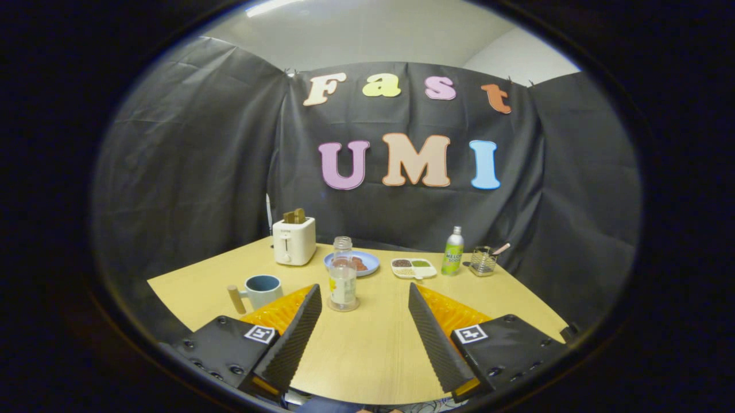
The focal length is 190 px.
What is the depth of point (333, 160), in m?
1.018
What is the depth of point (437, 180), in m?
0.871
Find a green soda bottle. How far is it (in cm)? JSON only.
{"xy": [452, 251], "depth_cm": 54.3}
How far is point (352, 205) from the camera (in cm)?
100.3
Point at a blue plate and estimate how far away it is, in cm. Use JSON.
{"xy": [367, 262], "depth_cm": 66.0}
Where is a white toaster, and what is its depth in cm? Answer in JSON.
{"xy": [294, 241], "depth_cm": 58.5}
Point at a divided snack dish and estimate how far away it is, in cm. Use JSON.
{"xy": [413, 268], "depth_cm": 61.6}
